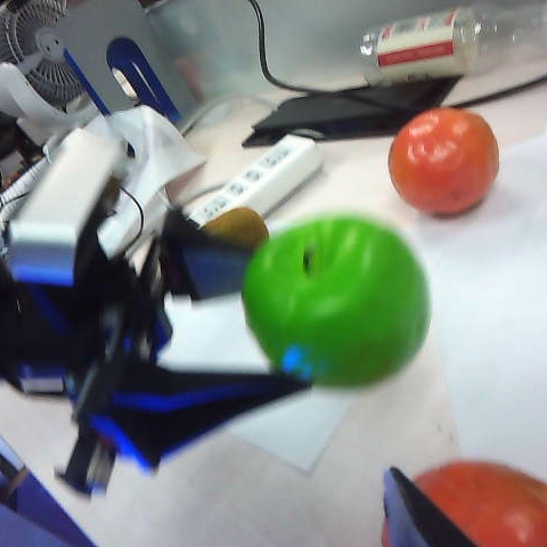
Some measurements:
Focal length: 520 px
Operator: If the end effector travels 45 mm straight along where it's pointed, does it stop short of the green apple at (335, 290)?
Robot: Yes
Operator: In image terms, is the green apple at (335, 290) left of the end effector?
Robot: No
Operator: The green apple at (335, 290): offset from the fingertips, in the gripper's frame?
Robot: Right: 47 mm, down: 28 mm, forward: 105 mm
